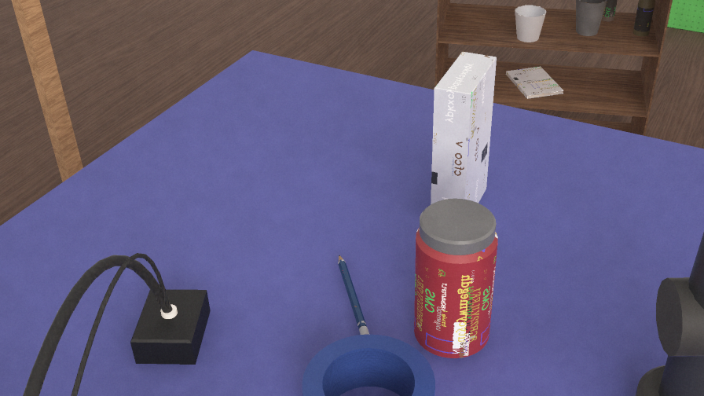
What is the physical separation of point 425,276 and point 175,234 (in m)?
0.34

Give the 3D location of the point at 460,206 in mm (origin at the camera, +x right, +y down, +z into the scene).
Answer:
(95, 7, 720)

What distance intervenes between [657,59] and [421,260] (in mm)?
1906

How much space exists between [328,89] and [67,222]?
1.395 ft

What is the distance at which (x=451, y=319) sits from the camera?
725mm

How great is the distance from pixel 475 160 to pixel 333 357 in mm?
304

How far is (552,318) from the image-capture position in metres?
0.80

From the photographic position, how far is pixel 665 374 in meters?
0.66

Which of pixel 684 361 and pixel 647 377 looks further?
pixel 647 377

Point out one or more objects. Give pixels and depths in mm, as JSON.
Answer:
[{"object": "box", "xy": [463, 128], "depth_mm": 840}, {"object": "jar", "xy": [454, 277], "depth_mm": 697}, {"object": "pencil", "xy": [353, 297], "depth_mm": 820}]

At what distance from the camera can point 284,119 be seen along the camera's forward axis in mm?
1130

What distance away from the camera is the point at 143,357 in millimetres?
758

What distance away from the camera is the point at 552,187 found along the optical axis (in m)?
0.98

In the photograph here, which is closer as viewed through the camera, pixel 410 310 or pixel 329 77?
pixel 410 310

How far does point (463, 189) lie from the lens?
0.88m

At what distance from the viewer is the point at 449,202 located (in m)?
0.72

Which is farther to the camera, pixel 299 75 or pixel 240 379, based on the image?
pixel 299 75

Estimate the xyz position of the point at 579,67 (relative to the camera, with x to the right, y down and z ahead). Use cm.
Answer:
(75.2, -43.3, 272.8)
